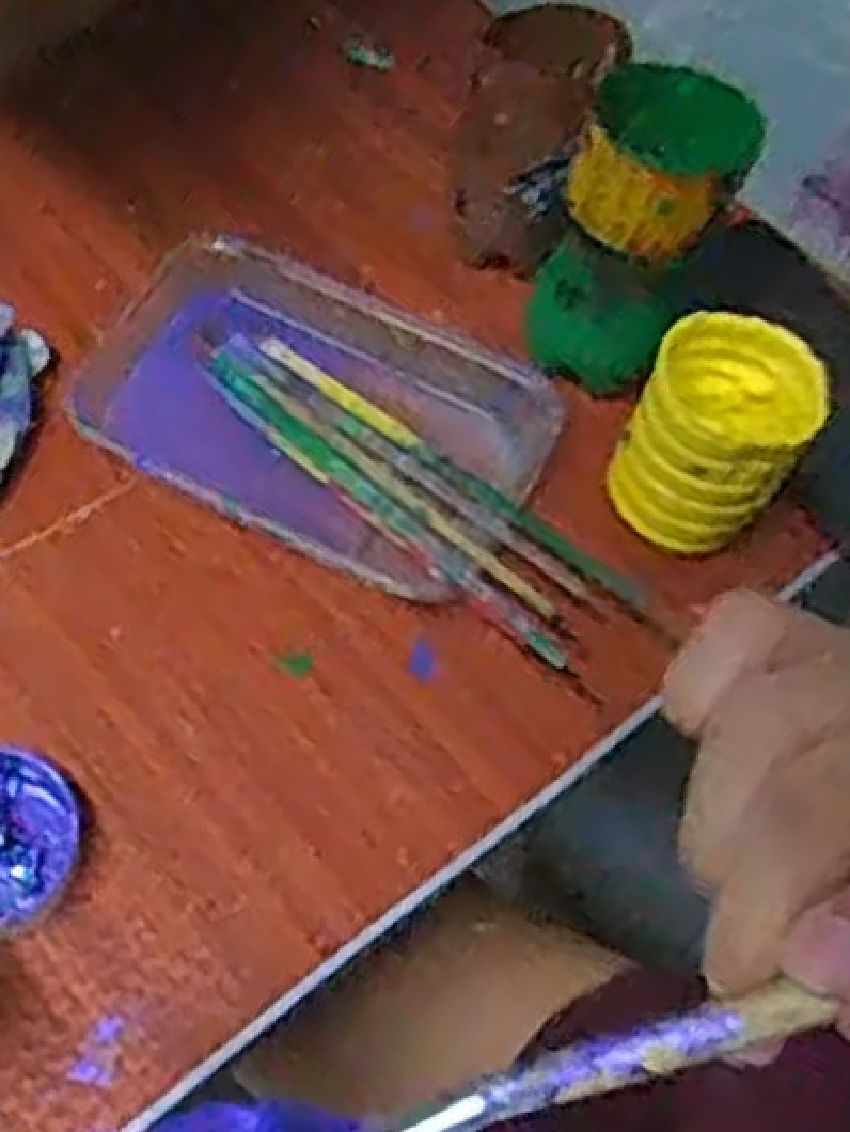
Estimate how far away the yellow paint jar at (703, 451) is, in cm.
51.9
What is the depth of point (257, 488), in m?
0.537
